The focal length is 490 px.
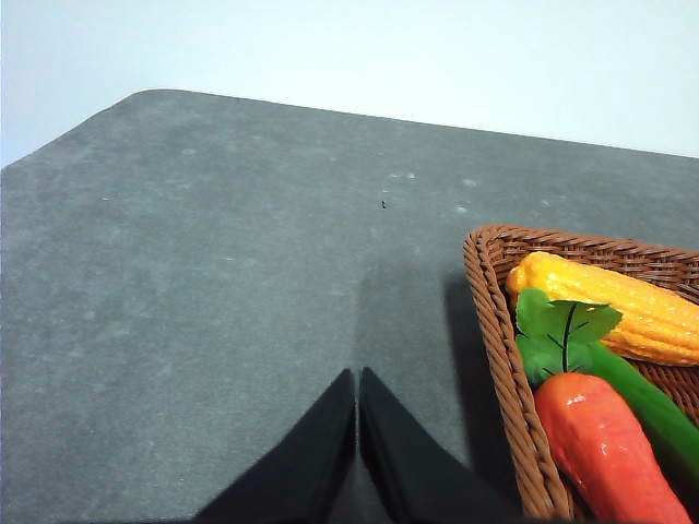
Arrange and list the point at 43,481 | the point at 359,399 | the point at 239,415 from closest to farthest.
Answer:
the point at 359,399
the point at 43,481
the point at 239,415

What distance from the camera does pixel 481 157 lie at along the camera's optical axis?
2.076 feet

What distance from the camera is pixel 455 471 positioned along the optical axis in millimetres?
80

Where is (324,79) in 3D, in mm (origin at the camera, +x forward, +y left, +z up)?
(703, 55, 258)

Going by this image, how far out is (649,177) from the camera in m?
0.642

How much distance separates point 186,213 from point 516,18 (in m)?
0.501

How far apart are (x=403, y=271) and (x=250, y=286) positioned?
0.390 ft

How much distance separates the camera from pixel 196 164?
19.96 inches

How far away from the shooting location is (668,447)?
0.748 feet

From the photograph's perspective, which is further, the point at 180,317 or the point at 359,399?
the point at 180,317

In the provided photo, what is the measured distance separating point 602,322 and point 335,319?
0.525ft

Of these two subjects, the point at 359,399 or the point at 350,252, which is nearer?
the point at 359,399

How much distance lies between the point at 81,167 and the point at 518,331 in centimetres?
42.4

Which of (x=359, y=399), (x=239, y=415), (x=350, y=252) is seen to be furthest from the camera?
(x=350, y=252)

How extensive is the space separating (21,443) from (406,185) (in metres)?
0.402

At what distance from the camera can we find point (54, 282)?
326 mm

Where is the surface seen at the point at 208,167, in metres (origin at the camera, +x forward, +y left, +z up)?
(0.506, 0.158, 0.095)

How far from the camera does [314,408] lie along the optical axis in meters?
0.103

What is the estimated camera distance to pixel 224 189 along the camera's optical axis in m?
0.469

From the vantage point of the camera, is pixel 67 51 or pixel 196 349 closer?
pixel 196 349

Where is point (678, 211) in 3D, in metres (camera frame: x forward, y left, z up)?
(0.558, -0.353, 0.056)

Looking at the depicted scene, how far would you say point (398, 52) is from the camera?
0.681 meters

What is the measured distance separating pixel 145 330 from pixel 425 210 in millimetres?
282
